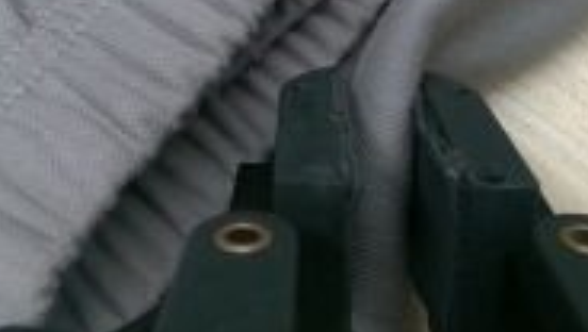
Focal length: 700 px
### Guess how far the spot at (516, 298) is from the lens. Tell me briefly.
About 0.070 meters.

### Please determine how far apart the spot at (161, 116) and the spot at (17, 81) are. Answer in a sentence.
I get 0.017 meters.

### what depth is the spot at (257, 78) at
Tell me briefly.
Depth: 0.095 meters.

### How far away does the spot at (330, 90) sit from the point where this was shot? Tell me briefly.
Maybe 0.090 meters.

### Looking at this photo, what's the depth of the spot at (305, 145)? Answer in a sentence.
The depth is 0.078 meters.

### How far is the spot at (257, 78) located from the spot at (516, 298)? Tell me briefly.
Around 0.045 meters, point to point.

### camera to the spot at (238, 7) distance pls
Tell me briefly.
Roughly 0.097 meters from the viewpoint.

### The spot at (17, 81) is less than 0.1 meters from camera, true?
Yes.

